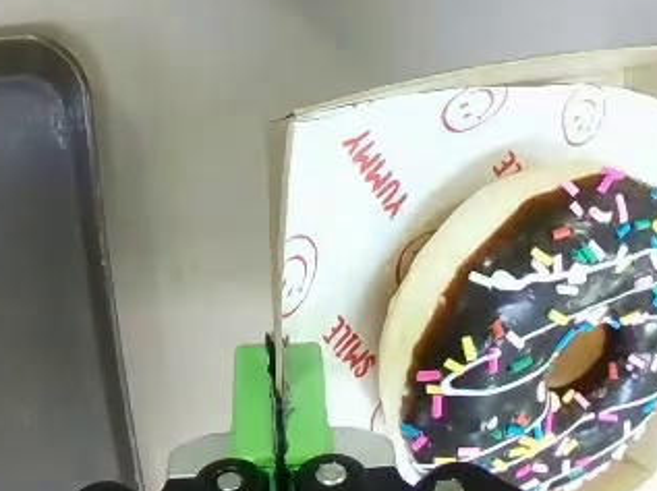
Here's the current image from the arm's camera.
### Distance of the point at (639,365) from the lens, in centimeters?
17.8 cm

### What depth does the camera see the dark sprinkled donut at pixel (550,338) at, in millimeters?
162 mm

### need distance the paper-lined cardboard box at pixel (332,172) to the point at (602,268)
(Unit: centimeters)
6.6 cm

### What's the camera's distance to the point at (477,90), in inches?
5.7 in

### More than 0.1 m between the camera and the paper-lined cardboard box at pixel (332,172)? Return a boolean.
true

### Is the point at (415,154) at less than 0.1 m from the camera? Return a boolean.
false

